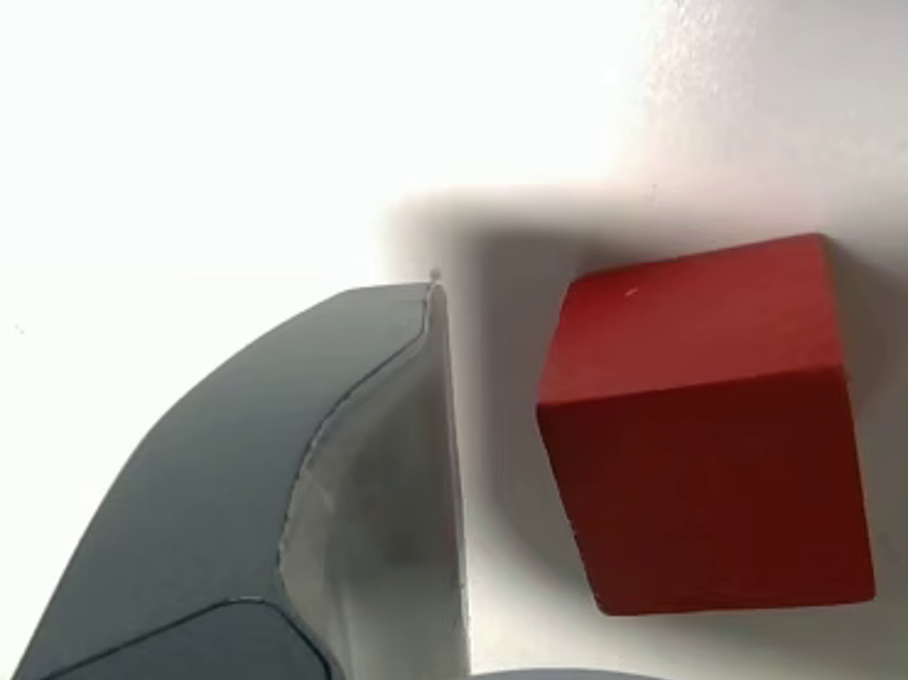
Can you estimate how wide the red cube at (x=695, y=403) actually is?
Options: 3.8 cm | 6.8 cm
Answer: 3.8 cm
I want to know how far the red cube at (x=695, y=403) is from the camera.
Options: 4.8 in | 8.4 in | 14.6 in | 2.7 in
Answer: 4.8 in
